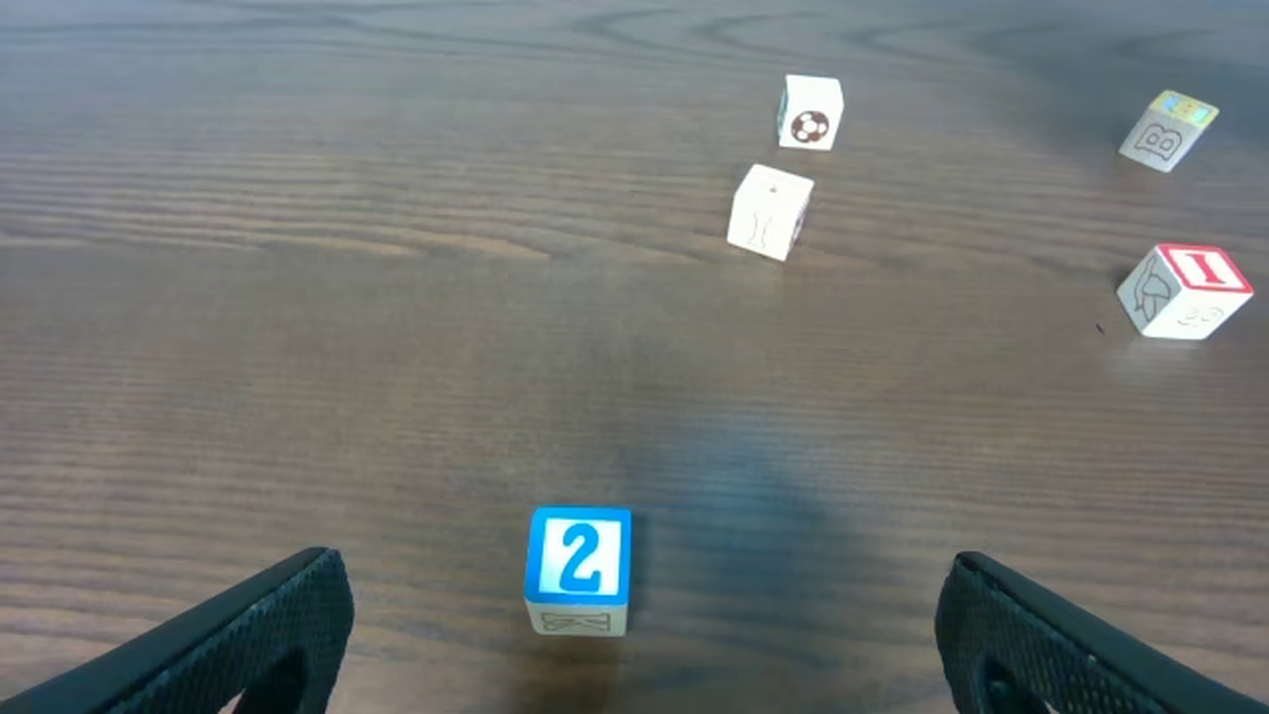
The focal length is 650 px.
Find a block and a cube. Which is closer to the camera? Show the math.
Block: pixel (579, 534), depth ≈ 19.0 cm
Cube: pixel (1160, 139), depth ≈ 36.6 cm
Compare the depths: 19.0 < 36.6
Answer: block
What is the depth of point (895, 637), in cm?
20.5
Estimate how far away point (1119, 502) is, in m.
0.237
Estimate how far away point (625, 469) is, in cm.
24.0
